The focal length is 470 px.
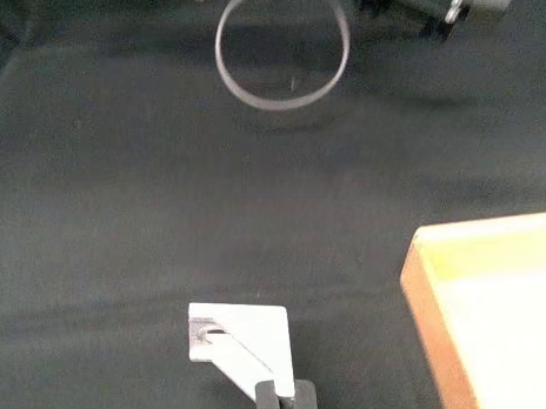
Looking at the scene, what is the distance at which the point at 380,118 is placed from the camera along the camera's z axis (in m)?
0.331

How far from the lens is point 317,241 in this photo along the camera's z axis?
0.862 feet

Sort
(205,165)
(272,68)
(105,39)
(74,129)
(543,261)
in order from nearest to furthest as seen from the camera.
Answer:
(543,261) < (205,165) < (74,129) < (272,68) < (105,39)

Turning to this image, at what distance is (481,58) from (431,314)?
251mm

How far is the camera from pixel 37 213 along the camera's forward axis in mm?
281

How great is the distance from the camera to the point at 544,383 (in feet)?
0.690

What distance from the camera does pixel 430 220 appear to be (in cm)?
27.2

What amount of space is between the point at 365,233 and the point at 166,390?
0.136m

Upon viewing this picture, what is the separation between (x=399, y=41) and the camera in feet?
1.285

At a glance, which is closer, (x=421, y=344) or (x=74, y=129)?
(x=421, y=344)

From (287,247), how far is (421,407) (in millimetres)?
105

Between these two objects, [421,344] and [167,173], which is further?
[167,173]

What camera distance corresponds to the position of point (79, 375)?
214 mm

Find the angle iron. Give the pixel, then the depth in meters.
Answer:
[248, 348], 0.157 meters

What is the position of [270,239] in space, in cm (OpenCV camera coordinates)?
(-0.2, 2.0, 26.5)

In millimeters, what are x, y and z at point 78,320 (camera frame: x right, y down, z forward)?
(-101, 60, 233)

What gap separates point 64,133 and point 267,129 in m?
0.147

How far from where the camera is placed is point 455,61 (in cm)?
37.2
